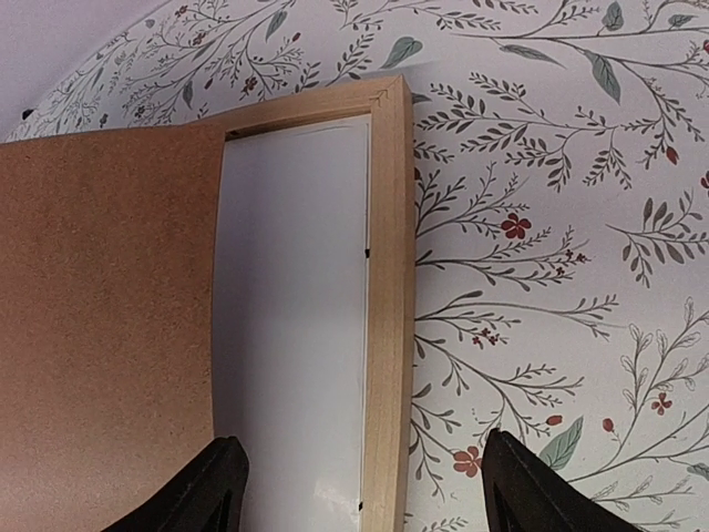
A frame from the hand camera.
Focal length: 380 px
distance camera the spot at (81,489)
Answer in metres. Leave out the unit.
0.134
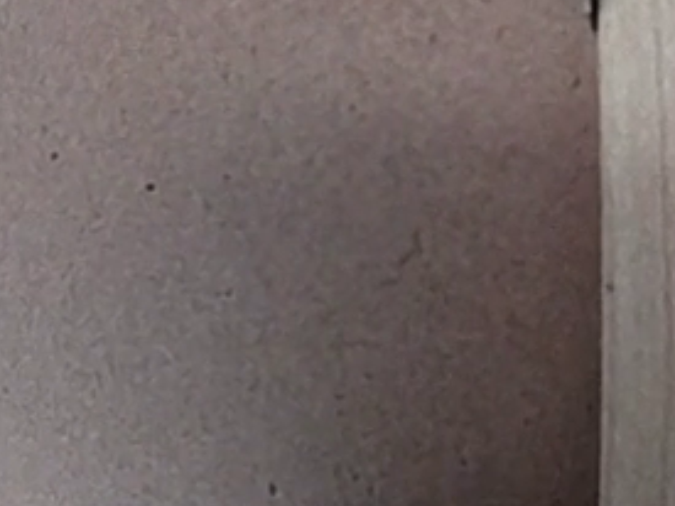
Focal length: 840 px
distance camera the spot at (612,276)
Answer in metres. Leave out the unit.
0.076
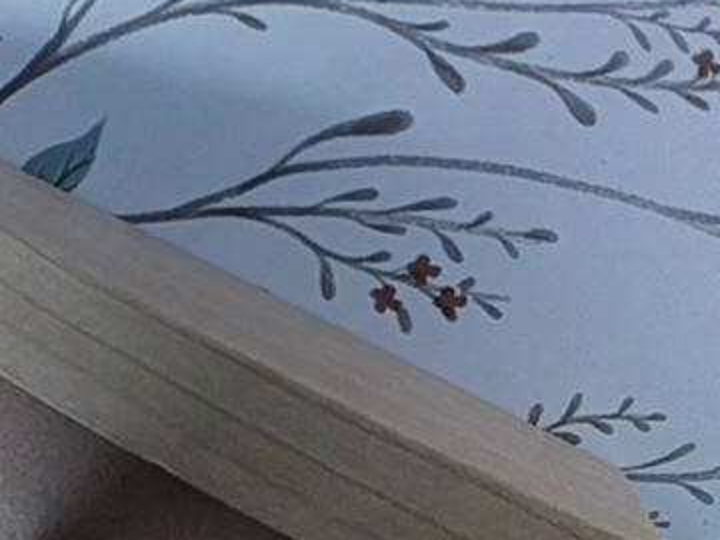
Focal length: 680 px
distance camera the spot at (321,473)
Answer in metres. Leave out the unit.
0.071
